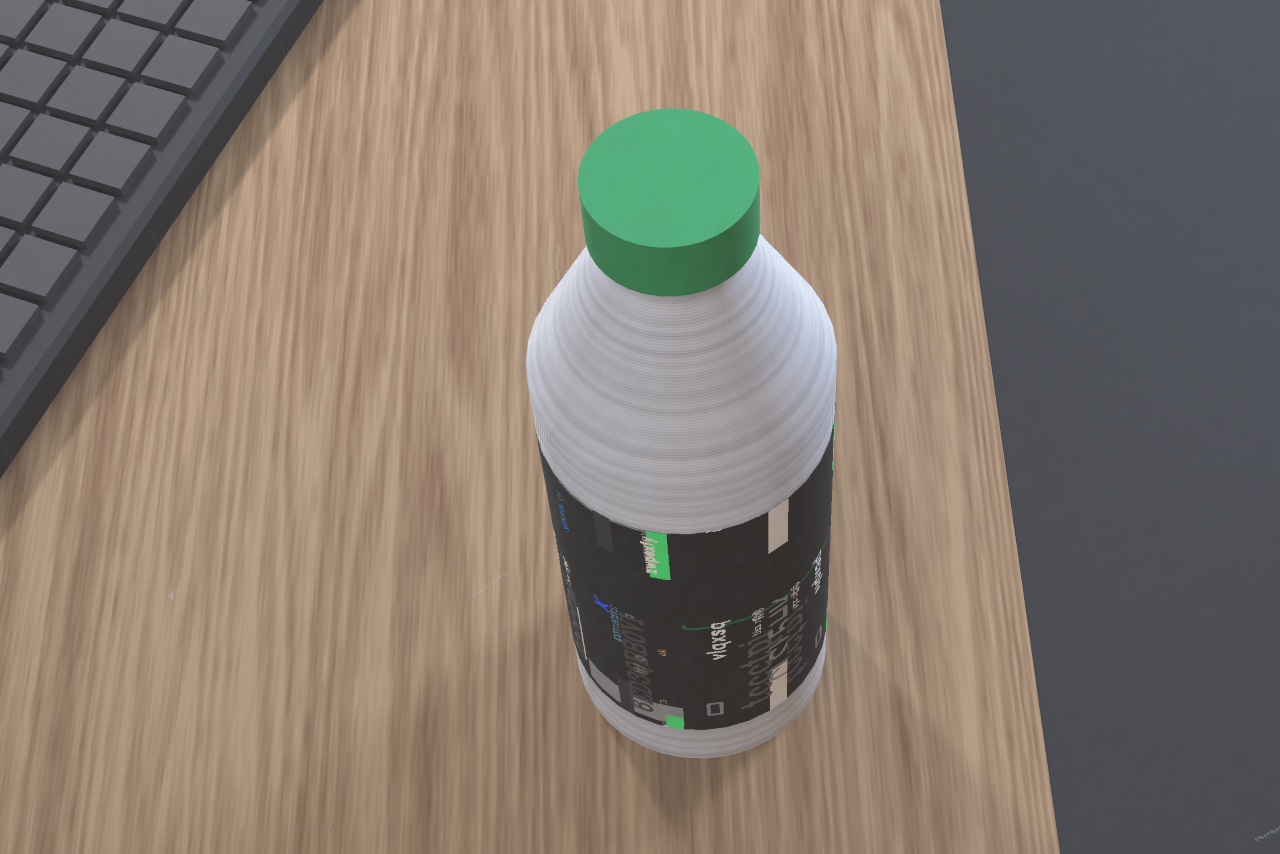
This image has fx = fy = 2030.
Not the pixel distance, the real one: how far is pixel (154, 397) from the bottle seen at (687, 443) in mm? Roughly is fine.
212
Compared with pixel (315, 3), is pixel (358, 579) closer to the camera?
Yes.
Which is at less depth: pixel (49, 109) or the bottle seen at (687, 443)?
bottle seen at (687, 443)
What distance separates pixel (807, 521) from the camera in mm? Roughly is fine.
393
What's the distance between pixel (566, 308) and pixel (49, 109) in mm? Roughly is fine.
255
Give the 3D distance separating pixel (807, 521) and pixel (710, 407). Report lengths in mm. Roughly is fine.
49
